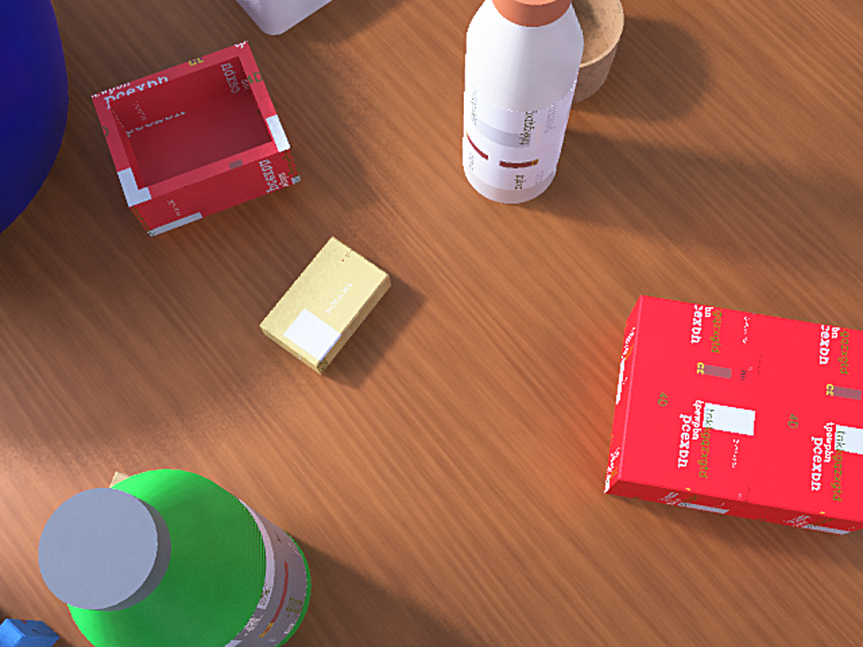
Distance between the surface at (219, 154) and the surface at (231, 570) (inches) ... 9.8in
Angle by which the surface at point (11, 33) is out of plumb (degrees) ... 2°
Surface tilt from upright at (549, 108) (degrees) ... 0°
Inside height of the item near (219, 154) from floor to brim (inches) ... 1.1in
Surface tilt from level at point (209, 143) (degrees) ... 0°
